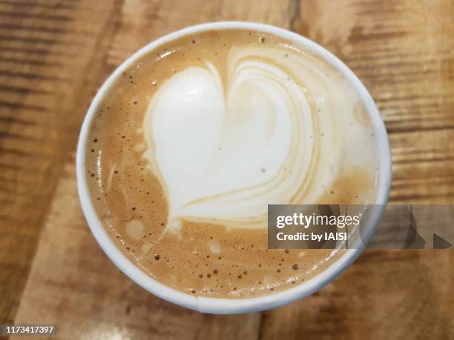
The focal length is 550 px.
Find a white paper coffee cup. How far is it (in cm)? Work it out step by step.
Position in the image: (248, 301)
Edges: (107, 255), (377, 110)
Apparent size = sqrt((377 - 107)**2 + (255 - 110)**2) = 306 px
Physical size ~ 8.8 cm
Depth = focal length * physical size / apparent size = 550 * 8.8 / 306 = 15.8 cm
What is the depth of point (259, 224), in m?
0.16
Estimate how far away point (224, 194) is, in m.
0.17
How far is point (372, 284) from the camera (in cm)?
17.3
